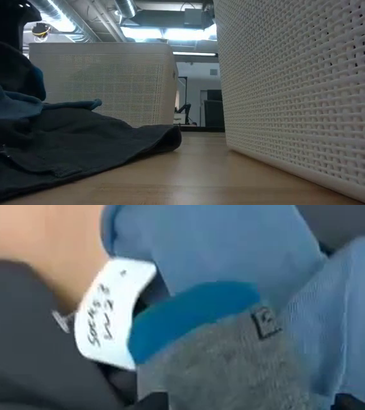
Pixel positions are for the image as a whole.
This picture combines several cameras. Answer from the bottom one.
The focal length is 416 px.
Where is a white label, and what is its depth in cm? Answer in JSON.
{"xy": [106, 313], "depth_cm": 17.8}
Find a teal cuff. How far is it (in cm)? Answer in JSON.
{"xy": [194, 317], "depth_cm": 12.3}
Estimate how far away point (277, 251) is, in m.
0.165
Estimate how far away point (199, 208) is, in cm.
16.5
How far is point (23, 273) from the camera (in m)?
0.220
